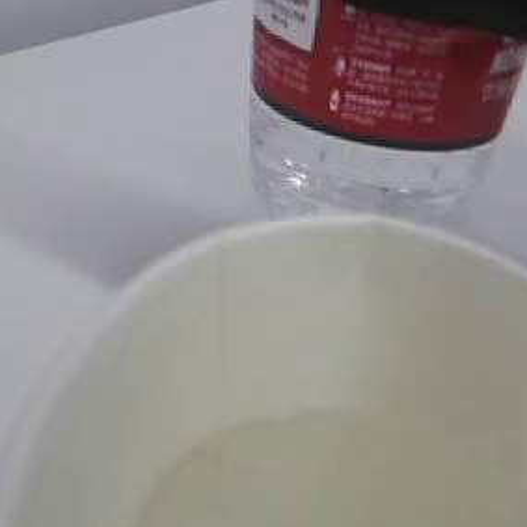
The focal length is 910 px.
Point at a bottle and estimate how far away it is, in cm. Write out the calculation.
Location: (377, 108)
Endpoints: (255, 53), (524, 64)
Size in the image = √((524 − 255)² + (64 − 53)²) = 269 px
Actual size ≈ 7.2 cm
Depth = focal length × actual size ÷ size in the image = 910 × 7.2 ÷ 269 = 24.4 cm
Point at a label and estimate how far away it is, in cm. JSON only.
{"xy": [360, 75], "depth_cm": 23.0}
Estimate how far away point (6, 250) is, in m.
0.303
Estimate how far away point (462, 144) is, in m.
0.246
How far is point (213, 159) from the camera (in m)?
0.383
